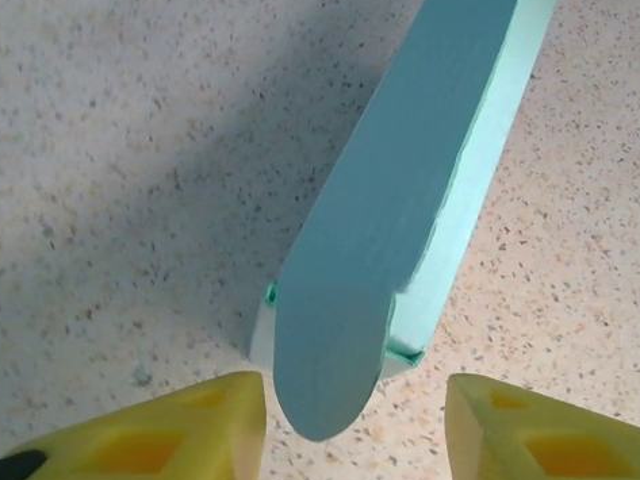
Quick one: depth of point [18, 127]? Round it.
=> 0.23 meters.
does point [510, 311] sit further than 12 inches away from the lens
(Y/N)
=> N.
